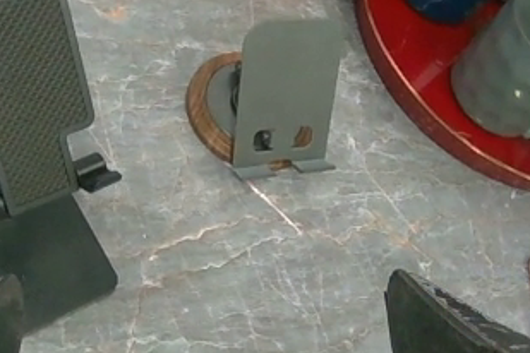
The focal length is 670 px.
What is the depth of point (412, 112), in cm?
50.5
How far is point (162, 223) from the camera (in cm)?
41.5
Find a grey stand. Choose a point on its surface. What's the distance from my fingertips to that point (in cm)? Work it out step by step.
Where the fingertips would meet: pixel (204, 289), depth ≈ 14.9 cm
Grey stand: pixel (273, 103), depth ≈ 41.7 cm
Ahead = object depth - fingertip depth = 41.7 - 14.9 = 26.8 cm
Right of the fingertips ≈ 4.0 cm
Down from the fingertips ≈ -8.1 cm
Straight-line distance = √(ahead² + right² + down²) = √(26.8² + 4.0² + (-8.1)²) = 28.3 cm
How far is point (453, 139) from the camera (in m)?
0.49
